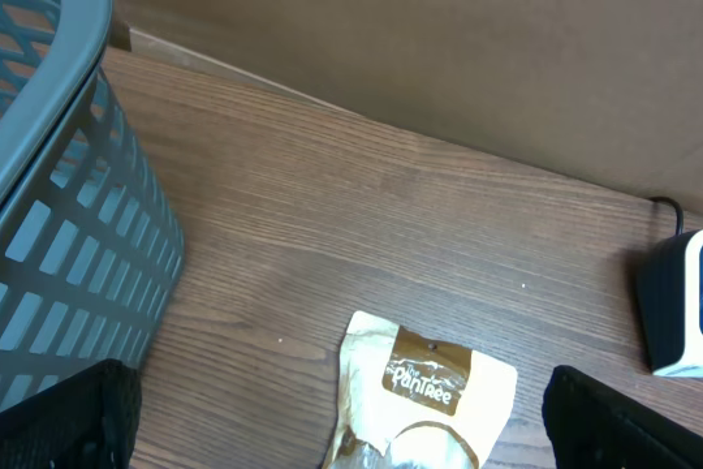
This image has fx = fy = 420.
> Lining up with the brown snack bag at (427, 391) — what's the left/right and up/down move for the gripper? Tell me briefly.
You'd go 7.6 cm right and 20.3 cm down.
> Is the target, the basket at (51, 233), left or right of where the fingers are? Tell me briefly.
Easy: left.
